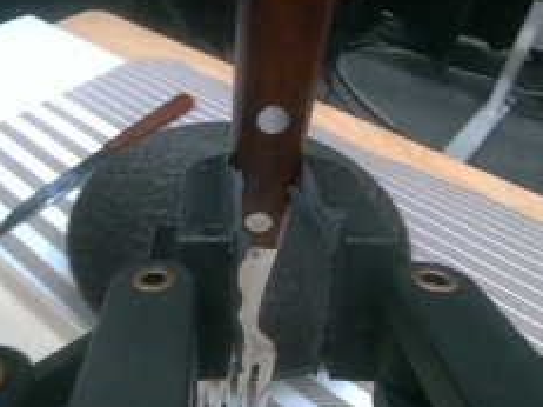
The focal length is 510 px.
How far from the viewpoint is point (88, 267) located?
0.281 metres

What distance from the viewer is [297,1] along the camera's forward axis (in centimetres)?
6.5

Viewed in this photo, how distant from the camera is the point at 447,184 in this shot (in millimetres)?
428

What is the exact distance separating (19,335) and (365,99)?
157.4 centimetres

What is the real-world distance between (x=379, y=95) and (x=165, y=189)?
1499 mm

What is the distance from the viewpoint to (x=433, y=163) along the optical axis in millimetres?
459

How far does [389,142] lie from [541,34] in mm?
1302

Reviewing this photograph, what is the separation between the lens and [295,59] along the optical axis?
0.231 ft

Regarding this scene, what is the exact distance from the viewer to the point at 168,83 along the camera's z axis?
471 mm

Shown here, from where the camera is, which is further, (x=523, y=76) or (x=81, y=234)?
(x=523, y=76)

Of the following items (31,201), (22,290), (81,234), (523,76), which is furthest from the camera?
(523,76)

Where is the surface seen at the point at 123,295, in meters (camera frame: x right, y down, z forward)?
(-0.019, 0.012, 0.064)

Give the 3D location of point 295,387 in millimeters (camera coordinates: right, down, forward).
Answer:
(11, 93, 270)

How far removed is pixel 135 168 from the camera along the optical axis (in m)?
0.351

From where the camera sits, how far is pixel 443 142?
158.1cm

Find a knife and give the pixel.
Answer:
[92,163]

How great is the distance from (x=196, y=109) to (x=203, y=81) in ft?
0.217

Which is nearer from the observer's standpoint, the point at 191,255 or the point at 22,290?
the point at 191,255

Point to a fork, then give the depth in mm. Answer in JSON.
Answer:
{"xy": [280, 69], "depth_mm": 71}
